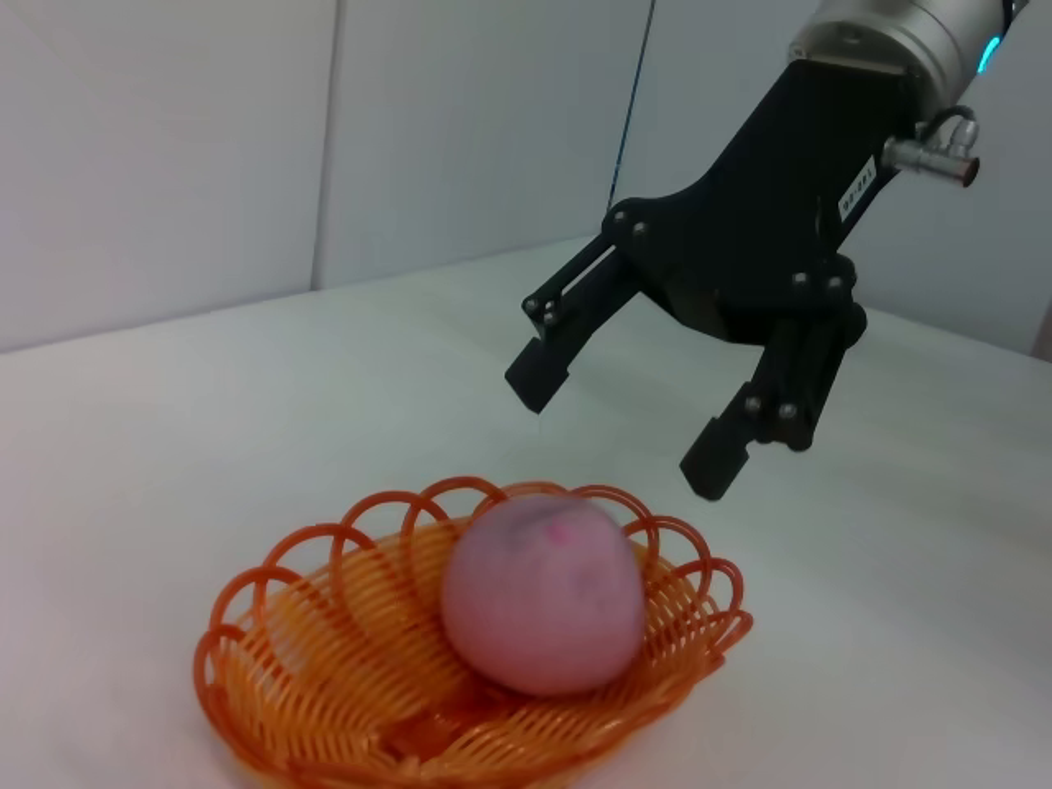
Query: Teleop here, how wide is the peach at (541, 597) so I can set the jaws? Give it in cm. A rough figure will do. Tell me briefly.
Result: 6 cm
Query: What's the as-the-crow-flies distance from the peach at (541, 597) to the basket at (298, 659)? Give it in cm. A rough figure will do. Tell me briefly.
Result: Roughly 7 cm in a straight line.
